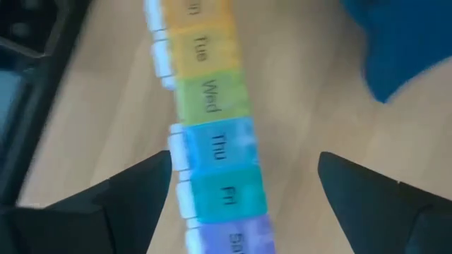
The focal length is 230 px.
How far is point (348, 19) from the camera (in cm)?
16.9
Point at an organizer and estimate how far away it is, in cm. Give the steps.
Pixel: (195, 51)
Edges: (170, 134), (251, 119)
Size in pixels = sqrt((251 - 170)^2 + (134 - 119)^2) = 82 px
Real size ≈ 5.5 cm
Distance from the camera = focal length * real size / size in pixels = 230 * 5.5 / 82 = 15.4 cm
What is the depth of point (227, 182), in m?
0.15
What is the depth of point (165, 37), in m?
0.15
